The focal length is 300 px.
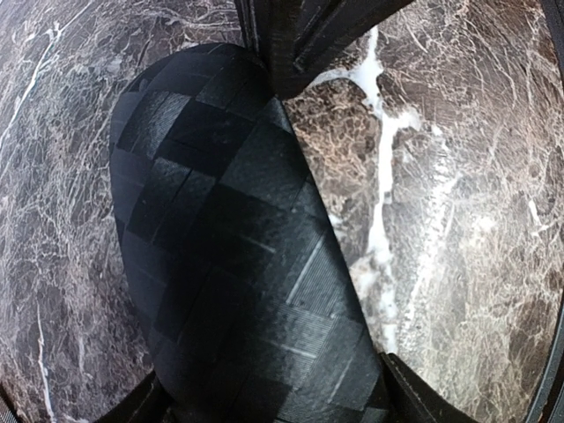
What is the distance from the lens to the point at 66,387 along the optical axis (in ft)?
0.364

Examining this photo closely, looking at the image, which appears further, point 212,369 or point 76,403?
point 76,403

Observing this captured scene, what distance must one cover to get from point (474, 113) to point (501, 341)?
96 millimetres

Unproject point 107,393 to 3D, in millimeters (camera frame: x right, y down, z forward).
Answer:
(-77, 84, 108)

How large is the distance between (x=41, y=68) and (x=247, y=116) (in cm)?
19.1

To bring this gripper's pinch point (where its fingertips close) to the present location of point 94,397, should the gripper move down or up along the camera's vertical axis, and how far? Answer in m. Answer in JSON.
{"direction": "down", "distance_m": 0.035}

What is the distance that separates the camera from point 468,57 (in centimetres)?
11.1

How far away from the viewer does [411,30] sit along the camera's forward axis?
0.118m

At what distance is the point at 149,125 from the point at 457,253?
0.376 feet

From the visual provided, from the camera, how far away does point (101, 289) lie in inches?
4.59

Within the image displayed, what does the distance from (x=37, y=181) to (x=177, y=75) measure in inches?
4.63

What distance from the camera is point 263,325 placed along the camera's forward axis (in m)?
0.066

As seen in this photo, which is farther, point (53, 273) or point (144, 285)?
point (53, 273)

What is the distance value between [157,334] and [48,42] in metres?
0.232

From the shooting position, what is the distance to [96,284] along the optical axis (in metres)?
0.118

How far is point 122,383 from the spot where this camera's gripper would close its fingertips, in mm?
75

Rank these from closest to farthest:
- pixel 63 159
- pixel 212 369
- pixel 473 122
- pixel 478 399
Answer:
pixel 212 369 < pixel 478 399 < pixel 473 122 < pixel 63 159

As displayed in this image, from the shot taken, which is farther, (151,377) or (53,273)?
(53,273)

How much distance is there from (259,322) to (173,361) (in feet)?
0.086

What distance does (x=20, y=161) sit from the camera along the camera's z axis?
0.140 m

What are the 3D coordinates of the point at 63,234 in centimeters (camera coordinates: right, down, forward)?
(-10.5, 1.1, 12.5)

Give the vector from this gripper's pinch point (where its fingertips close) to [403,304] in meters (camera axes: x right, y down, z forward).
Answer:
(0.044, -0.021, 0.007)

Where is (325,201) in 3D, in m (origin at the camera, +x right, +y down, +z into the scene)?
(0.019, -0.004, 0.110)

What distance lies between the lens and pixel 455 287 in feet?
0.318

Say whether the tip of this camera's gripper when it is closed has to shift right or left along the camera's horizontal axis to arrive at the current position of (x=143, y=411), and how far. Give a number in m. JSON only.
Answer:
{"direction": "left", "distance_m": 0.035}

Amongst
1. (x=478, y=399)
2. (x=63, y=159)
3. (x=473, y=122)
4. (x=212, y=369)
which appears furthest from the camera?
(x=63, y=159)

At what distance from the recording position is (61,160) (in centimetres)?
13.3
